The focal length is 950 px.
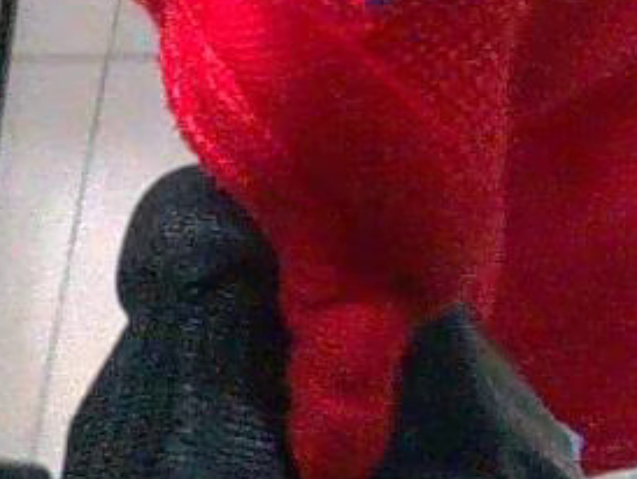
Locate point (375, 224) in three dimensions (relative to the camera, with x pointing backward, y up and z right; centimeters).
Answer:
(-6.0, 0.1, 0.4)

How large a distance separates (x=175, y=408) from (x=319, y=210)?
16 millimetres

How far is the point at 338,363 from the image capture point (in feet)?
0.207

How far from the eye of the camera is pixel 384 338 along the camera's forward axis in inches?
2.49

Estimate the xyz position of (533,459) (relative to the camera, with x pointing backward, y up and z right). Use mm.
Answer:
(-63, -14, 13)

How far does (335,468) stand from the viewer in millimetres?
64

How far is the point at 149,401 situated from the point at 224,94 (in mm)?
21

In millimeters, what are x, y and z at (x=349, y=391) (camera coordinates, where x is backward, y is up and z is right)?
(-63, -10, 2)

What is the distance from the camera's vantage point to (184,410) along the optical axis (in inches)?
2.36

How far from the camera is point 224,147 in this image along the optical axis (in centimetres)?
6.1

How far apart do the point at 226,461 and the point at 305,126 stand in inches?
0.83

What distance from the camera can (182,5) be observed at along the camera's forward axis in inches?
2.42

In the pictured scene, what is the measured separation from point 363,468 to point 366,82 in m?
0.026

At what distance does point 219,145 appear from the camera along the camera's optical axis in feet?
0.200

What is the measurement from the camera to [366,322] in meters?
0.063

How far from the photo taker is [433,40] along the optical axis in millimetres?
55
